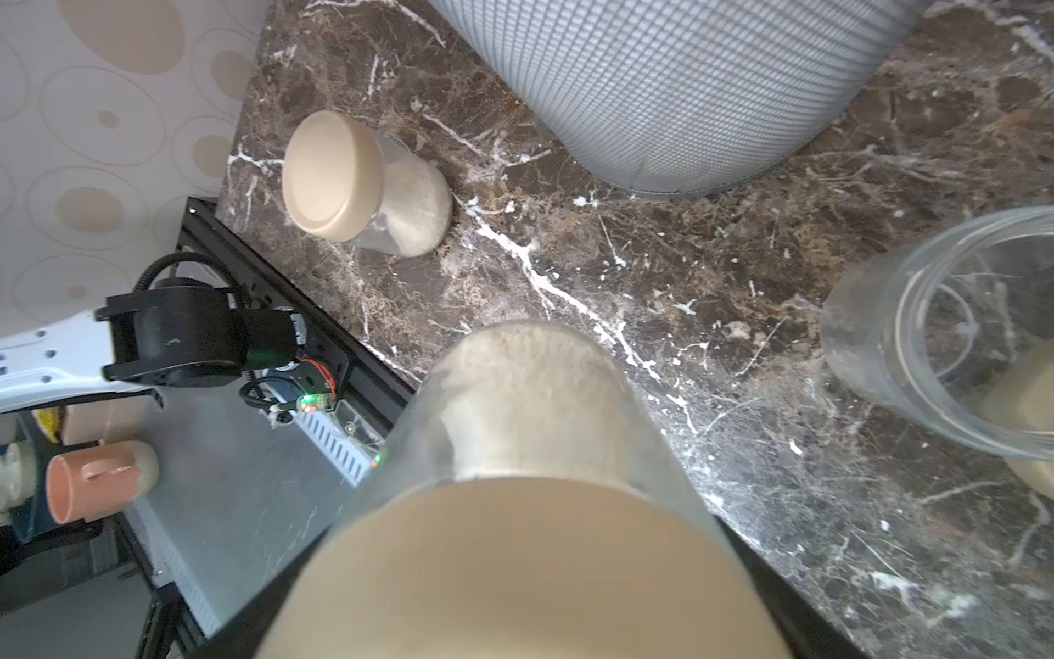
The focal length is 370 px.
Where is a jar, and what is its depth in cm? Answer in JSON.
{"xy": [364, 193], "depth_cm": 25.3}
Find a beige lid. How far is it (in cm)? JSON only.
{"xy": [331, 170], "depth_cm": 25.4}
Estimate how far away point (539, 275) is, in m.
0.310
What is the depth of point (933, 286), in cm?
13.8
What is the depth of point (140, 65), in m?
0.453
